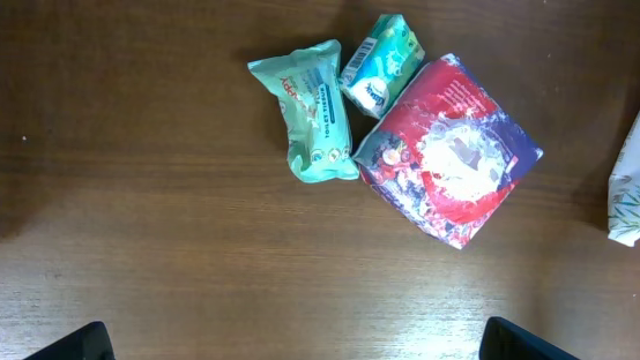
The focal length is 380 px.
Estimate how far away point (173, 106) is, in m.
0.341
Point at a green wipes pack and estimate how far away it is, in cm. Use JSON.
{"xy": [296, 75], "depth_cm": 31.2}
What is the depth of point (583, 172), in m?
0.406
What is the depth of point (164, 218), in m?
0.357
